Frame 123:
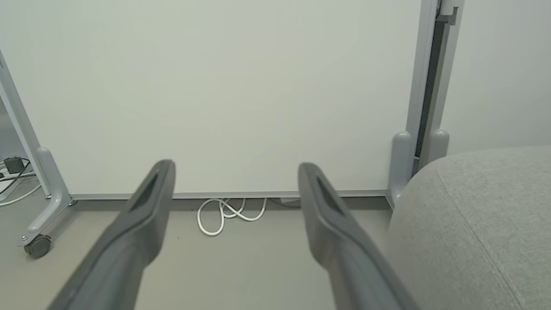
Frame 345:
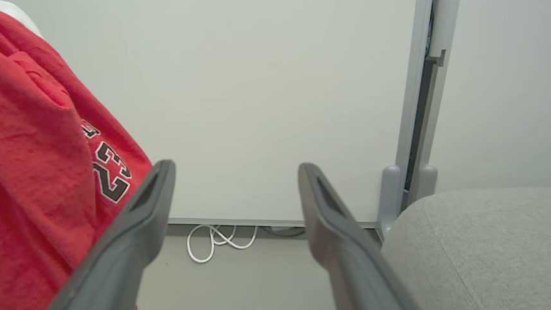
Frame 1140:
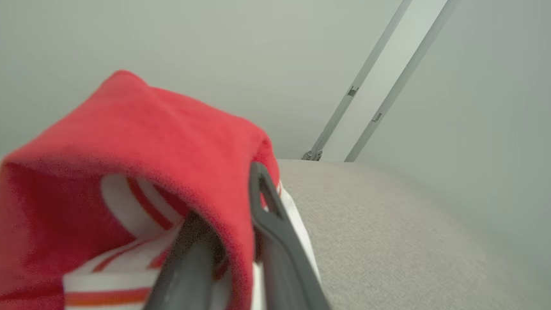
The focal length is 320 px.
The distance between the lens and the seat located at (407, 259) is 414 mm.
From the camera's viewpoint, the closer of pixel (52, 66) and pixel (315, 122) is pixel (52, 66).
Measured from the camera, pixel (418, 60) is 1143 mm away.
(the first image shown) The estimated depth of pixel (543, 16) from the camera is 624 mm.
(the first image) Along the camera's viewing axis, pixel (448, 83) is 696 mm out.
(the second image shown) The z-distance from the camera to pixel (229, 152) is 766 mm.
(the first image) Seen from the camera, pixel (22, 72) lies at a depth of 711 mm.
